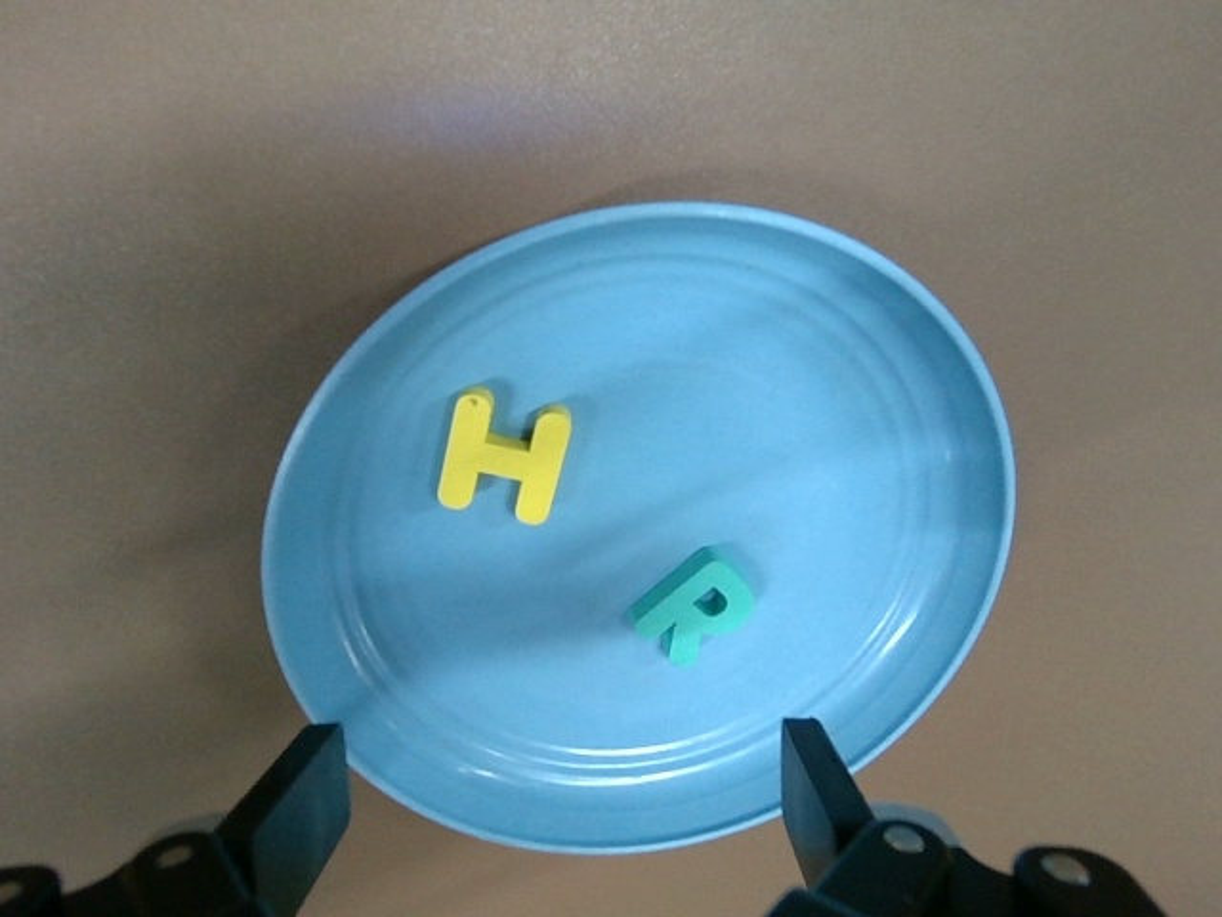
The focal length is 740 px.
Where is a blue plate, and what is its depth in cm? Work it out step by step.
Position in the image: (841, 383)
Edge pixels: (307, 713), (968, 339)
Size in pixels = sqrt((968 - 307)**2 + (713 - 339)**2) = 759 px
Physical size ~ 19.2 cm
Depth = focal length * physical size / size in pixels = 740 * 19.2 / 759 = 18.7 cm
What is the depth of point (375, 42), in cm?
15.5
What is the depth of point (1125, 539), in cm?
24.3
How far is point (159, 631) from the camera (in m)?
0.205
